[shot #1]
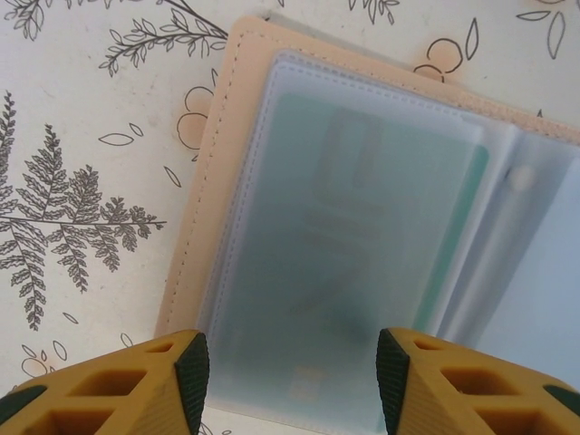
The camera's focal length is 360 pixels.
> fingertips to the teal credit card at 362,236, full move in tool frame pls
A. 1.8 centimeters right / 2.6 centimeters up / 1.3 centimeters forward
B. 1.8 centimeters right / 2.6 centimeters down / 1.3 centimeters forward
A.
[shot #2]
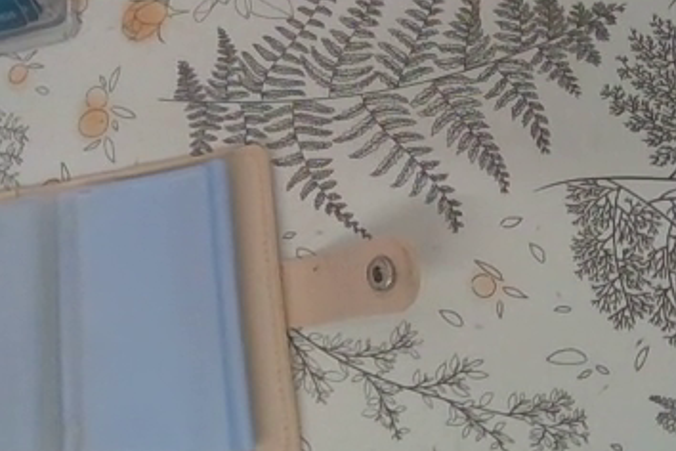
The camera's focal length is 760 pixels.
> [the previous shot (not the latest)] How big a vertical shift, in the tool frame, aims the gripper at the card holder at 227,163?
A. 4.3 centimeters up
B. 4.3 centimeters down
A.
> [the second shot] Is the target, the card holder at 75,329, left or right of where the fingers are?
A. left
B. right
A.
